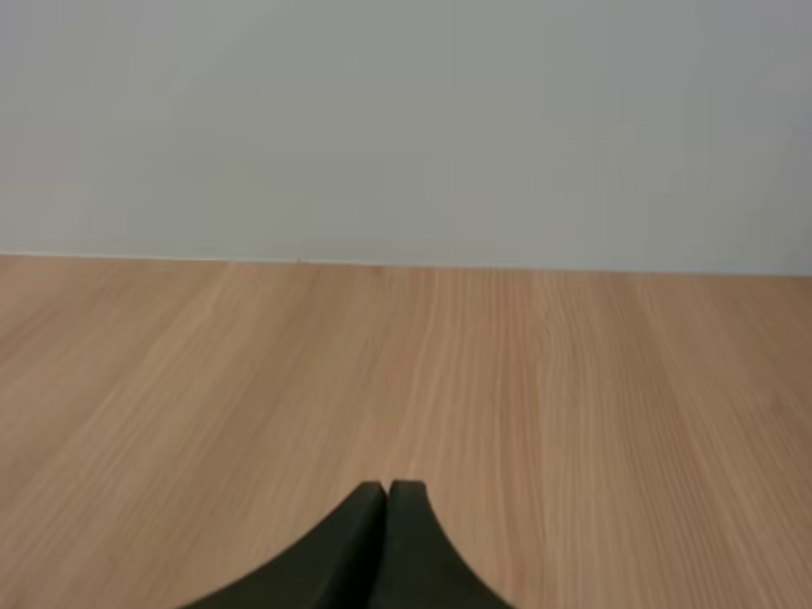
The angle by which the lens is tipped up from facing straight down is 59°.
